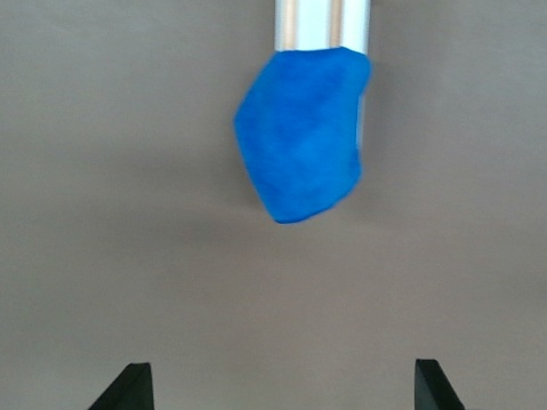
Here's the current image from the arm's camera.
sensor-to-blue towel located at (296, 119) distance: 41.9 cm
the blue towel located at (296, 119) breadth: 13.1 cm
